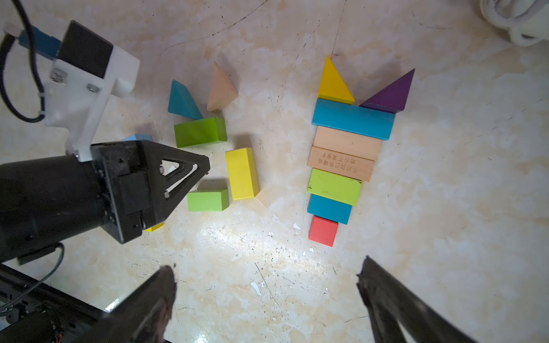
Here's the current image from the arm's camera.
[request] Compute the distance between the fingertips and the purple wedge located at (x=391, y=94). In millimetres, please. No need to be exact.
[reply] The separation between the fingertips and the purple wedge located at (x=391, y=94) measures 213 millimeters.
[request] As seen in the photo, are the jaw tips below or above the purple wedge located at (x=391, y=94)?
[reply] In the photo, the jaw tips are below the purple wedge located at (x=391, y=94).
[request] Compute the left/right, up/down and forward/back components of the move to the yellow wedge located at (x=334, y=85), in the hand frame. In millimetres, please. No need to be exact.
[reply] My fingers reach the yellow wedge located at (x=334, y=85) once I move 73 millimeters to the right, 67 millimeters up and 170 millimeters forward.
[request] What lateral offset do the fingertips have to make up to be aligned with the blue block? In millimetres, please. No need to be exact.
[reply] With respect to the gripper tips, the lateral displacement of the blue block is 75 millimeters to the right.
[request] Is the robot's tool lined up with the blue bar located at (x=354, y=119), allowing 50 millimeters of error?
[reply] nope
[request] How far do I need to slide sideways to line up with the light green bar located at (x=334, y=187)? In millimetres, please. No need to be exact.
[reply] Lining my fingers up with the light green bar located at (x=334, y=187) takes a sideways move of 80 millimeters to the right.
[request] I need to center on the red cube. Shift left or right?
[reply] Compared with the jaws, the red cube is off to the right.
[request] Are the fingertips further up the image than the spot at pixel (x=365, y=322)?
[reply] Yep.
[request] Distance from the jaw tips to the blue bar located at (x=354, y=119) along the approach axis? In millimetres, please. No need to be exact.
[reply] To be level with the blue bar located at (x=354, y=119), the gripper must still advance 165 millimeters.
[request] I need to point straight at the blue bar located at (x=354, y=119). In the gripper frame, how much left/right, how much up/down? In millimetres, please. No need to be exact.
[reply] To center the blue bar located at (x=354, y=119) on the tool axis, the gripper moves 100 millimeters to the right and 32 millimeters up.
